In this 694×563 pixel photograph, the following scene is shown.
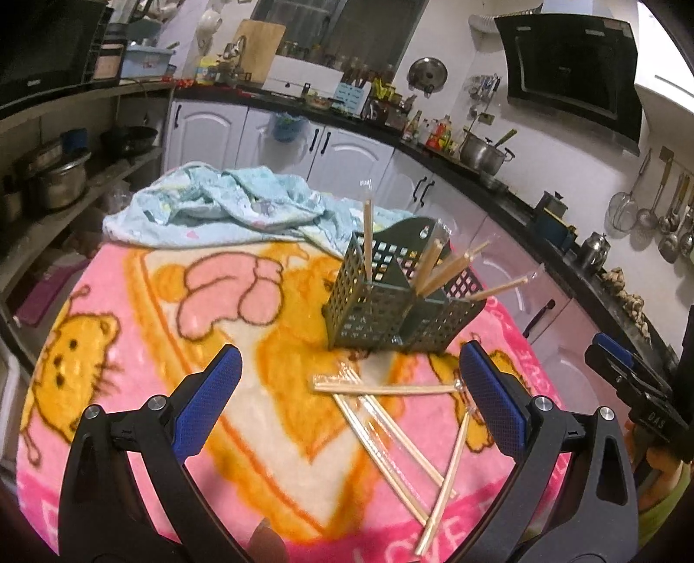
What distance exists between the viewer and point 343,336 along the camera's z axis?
30.3 centimetres

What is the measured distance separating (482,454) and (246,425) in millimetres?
272

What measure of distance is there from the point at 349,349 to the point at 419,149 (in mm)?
1266

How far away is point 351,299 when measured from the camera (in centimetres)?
26.8

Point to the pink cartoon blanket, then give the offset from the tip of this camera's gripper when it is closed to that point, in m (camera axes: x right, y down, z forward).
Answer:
[151, 312], offset (-0.226, 0.007, 0.116)

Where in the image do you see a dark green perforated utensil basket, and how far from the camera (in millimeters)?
(390, 303), 277 millimeters

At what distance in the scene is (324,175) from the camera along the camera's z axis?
1.399m

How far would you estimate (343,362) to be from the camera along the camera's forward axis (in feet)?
0.983

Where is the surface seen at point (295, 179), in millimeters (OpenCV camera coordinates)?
(-109, -204, 538)

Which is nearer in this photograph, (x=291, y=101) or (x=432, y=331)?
(x=432, y=331)

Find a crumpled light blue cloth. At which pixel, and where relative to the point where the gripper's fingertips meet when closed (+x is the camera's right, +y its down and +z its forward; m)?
(225, 208), offset (-0.206, -0.148, 0.283)

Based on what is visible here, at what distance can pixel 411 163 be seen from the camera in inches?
47.64

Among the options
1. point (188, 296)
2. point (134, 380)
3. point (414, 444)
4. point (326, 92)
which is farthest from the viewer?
point (326, 92)

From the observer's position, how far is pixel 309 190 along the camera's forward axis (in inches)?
20.62

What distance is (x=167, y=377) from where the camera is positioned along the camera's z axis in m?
0.202

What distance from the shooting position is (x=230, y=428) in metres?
0.193

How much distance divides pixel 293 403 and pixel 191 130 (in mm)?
1413

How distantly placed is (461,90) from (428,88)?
283 mm

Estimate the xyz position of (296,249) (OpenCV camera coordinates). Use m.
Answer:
(-0.086, -0.044, 0.447)

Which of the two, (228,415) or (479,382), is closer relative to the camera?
(479,382)
